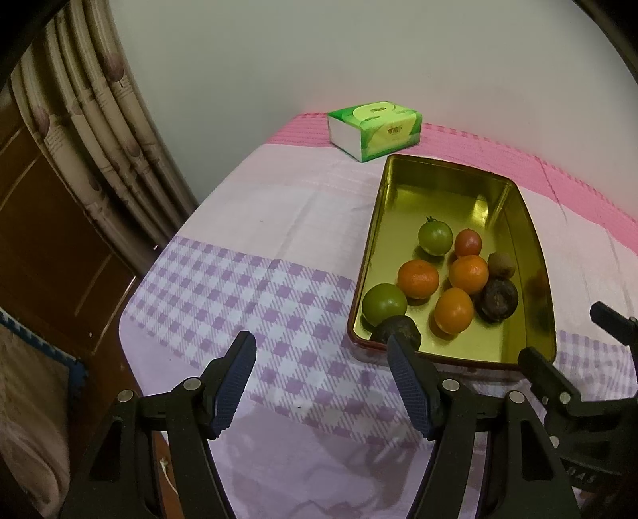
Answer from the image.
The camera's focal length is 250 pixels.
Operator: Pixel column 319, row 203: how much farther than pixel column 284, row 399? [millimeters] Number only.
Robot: 122
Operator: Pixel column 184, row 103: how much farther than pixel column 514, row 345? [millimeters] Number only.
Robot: 406
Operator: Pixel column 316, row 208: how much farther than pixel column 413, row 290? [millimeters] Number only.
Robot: 100
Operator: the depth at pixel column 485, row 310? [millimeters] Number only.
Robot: 185
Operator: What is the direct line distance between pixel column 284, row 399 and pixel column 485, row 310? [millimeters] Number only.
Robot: 193
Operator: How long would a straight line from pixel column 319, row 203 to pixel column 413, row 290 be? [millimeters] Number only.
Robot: 165
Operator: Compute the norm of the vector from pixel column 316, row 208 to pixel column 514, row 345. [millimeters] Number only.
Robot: 270
